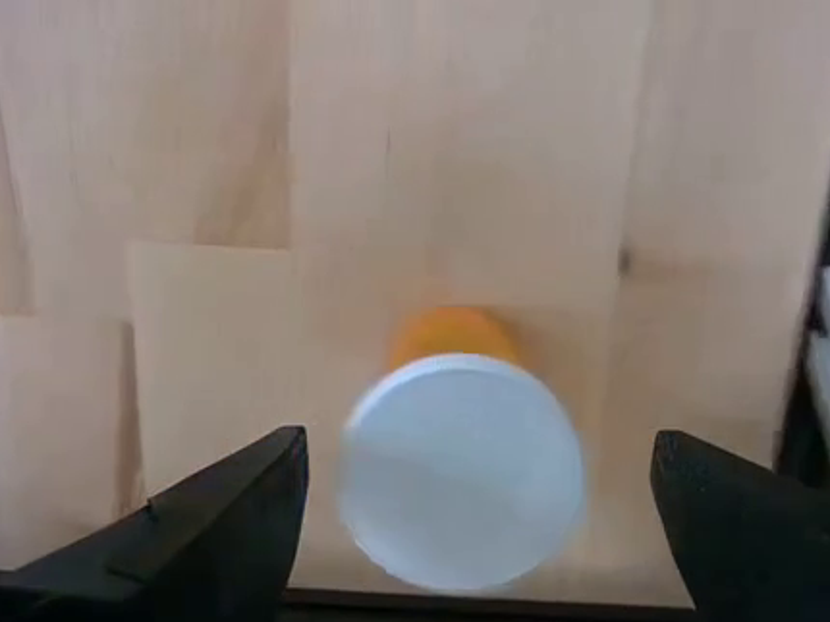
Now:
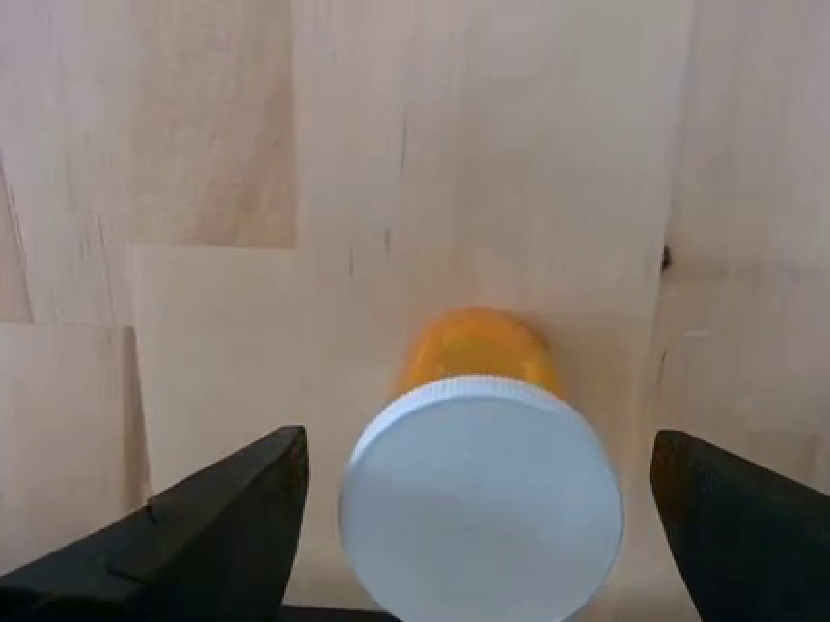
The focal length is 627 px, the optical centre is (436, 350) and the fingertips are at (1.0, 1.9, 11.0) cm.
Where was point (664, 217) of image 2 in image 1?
[621, 221]
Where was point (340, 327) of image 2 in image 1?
[328, 323]
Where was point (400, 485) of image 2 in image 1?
[391, 452]
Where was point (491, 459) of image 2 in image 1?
[471, 425]
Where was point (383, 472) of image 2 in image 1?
[376, 439]
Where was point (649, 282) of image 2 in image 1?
[608, 280]
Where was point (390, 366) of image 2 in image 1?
[373, 358]
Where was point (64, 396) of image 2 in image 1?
[61, 389]
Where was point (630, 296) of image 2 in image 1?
[591, 292]
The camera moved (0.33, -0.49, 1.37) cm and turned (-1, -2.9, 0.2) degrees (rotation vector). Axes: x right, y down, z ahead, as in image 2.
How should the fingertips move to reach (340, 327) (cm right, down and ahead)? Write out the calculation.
Same point in image 1: (328, 323)
Lens distortion: small
Corrected for the turn = (328, 323) rotated by (1, 2.9, -0.2) degrees = (360, 313)
Shift in x = 360 - 340 = 20 px
Pixels from centre = 360 - 436 = -76 px
Depth = (focal length × move right - pixels from centre × move ahead) / shift = (627 × 0.33 - (-76) × 1.37) / 20 = (206.91 - (-104.12)) / 20 = 311.03 / 20 = 15.6 cm
Right of the camera = (x - centre x) × depth / focal length = (340 - 436) × 15.6 / 627 = -2.4 cm
Down from the camera = (y - centre y) × depth / focal length = (327 - 350) × 15.6 / 627 = -0.6 cm
From the fingertips = (right, down, depth) - fingertips = (-2.4, -0.6, 15.6) - (1.0, 1.9, 11.0) = (-3.4, -2.5, 4.6) cm
Would the fingertips close on that exact spot? no
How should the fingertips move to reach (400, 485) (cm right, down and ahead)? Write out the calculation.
Same point in image 1: (391, 452)
Lens distortion: small
Corrected for the turn = (391, 452) rotated by (1, 2.9, -0.2) degrees = (423, 441)
Shift in y = 441 - 485 = -44 px
Pixels from centre = 441 - 350 = 91 px
Depth = (focal length × move down - pixels from centre × move ahead) / shift = (627 × (-0.49) - 91 × 1.37) / (-44) = (-307.23 - 124.67) / (-44) = -431.9 / (-44) = 9.8 cm
Right of the camera = (x - centre x) × depth / focal length = (400 - 436) × 9.8 / 627 = -0.6 cm
Down from the camera = (y - centre y) × depth / focal length = (485 - 350) × 9.8 / 627 = 2.1 cm
From the fingertips = (right, down, depth) - fingertips = (-0.6, 2.1, 9.8) - (1.0, 1.9, 11.0) = (-1.6, 0.2, -1.2) cm
Would the fingertips close on that exact spot? yes
